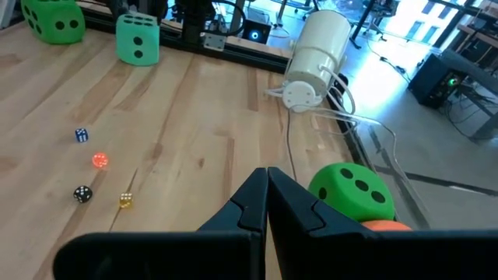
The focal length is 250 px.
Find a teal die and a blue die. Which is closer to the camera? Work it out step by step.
Teal die: pixel (137, 27), depth ≈ 49.3 cm
Blue die: pixel (82, 133), depth ≈ 34.9 cm
Compare the depths: 34.9 < 49.3
Closer: blue die
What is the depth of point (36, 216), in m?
0.27
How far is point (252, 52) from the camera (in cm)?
70.1
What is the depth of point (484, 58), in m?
2.98
